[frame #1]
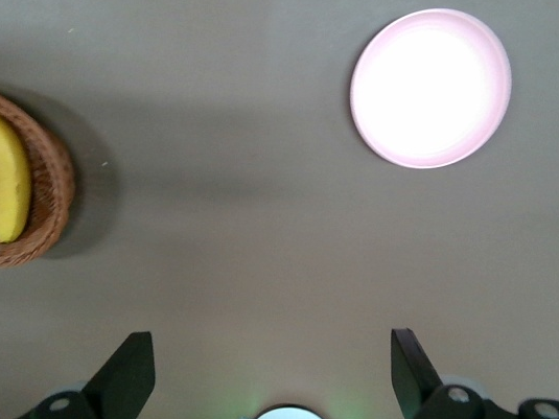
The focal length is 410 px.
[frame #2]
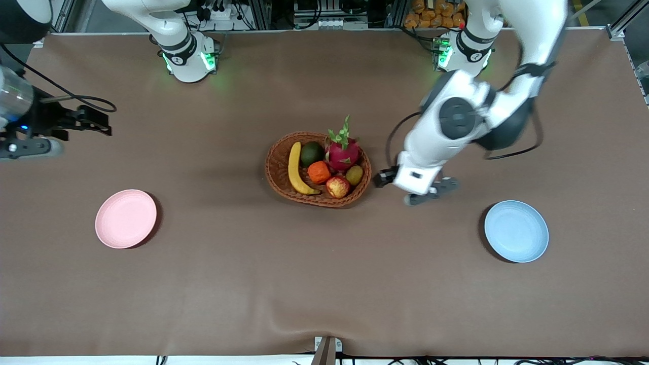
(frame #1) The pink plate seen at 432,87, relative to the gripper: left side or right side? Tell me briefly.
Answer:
Right, judging by the image.
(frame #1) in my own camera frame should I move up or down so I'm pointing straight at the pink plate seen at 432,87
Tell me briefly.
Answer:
Up.
